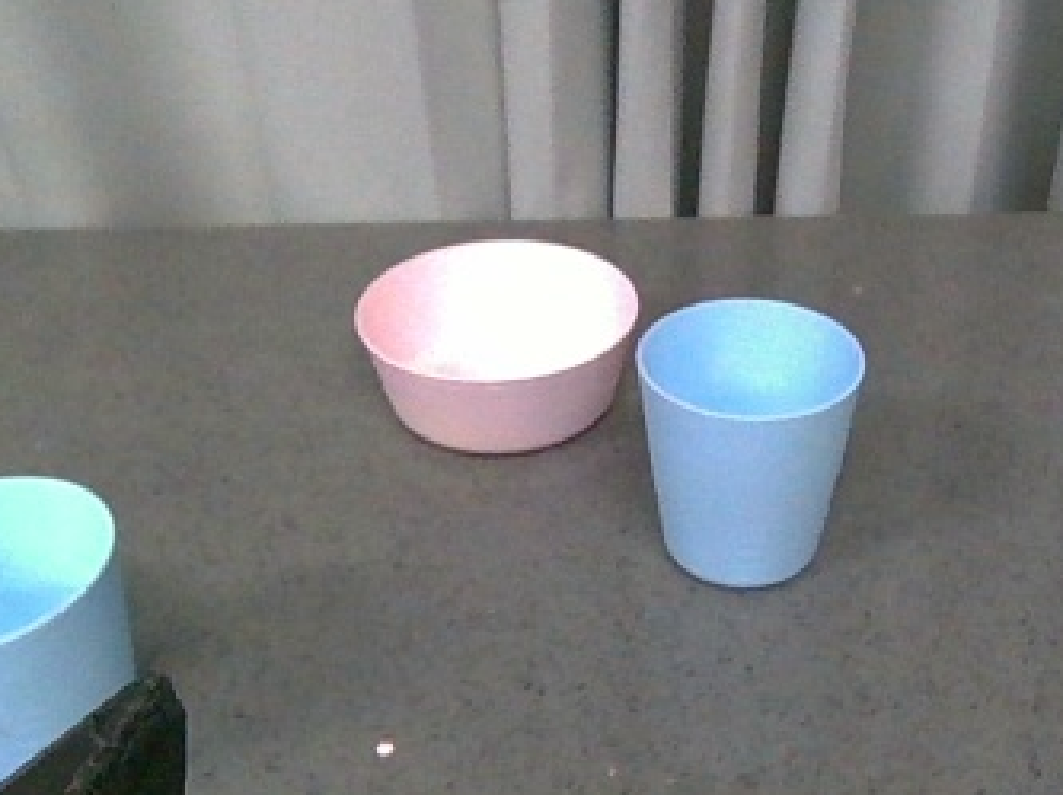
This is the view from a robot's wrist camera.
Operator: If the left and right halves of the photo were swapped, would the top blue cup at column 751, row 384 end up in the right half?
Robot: No
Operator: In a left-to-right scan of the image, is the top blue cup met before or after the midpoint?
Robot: After
